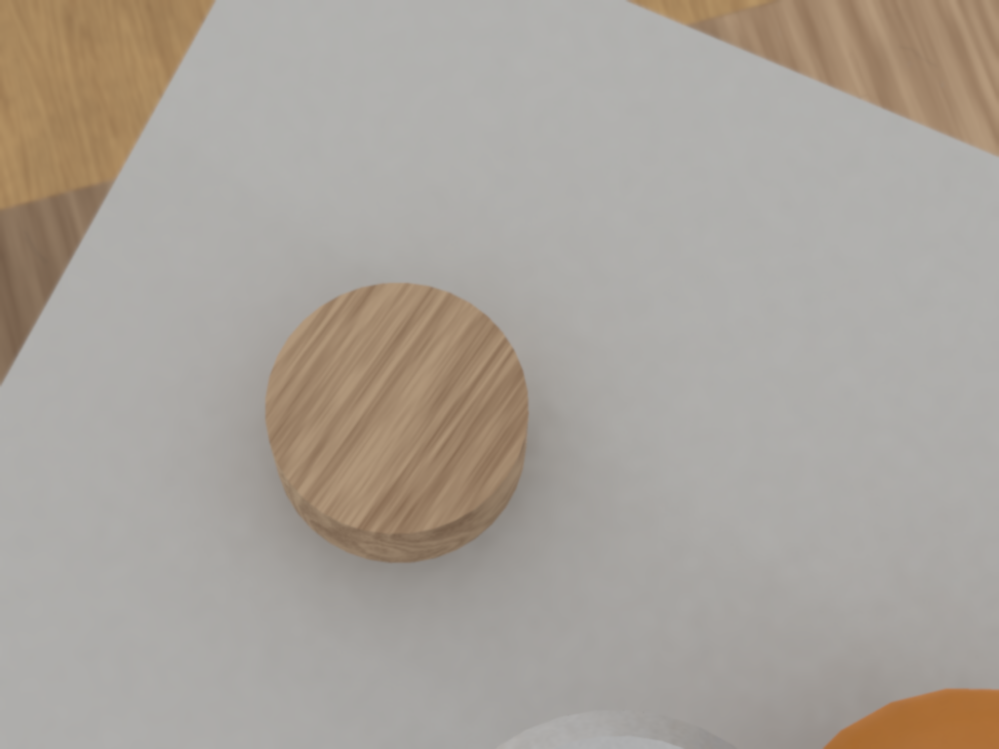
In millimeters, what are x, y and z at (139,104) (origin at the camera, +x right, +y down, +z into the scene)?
(-304, -227, 2041)

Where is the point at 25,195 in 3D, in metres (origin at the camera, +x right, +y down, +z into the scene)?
(-0.394, -0.149, 2.015)

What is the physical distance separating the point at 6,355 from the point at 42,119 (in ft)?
3.050

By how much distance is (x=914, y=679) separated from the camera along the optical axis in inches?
17.42

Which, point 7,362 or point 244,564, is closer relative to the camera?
point 244,564

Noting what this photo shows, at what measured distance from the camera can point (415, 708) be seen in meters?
0.440

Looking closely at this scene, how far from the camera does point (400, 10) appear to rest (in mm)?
484

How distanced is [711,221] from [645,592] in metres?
0.075

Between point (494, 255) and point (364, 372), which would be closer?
point (364, 372)

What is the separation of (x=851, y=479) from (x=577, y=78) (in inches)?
3.81

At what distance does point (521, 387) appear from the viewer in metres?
0.437

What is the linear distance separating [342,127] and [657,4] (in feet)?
5.349

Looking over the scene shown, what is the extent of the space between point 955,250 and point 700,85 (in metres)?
0.060

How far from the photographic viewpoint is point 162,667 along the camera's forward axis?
44.2cm

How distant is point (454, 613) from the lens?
17.54 inches

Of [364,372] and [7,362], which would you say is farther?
[7,362]

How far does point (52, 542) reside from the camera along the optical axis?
0.449 m

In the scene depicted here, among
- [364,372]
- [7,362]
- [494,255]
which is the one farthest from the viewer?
[7,362]

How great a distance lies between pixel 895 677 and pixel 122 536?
14.5 centimetres

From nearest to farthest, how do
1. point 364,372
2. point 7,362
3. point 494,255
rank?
point 364,372, point 494,255, point 7,362

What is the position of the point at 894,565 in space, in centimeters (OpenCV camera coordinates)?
(7.3, 3.5, 44.9)

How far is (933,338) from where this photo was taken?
0.463m

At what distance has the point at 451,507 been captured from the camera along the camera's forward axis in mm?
429
